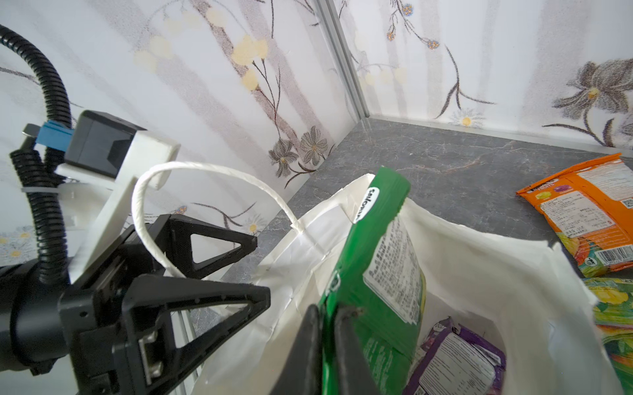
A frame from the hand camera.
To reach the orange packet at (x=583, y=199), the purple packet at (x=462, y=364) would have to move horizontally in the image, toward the right.
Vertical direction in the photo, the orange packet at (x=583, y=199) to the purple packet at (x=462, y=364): down.
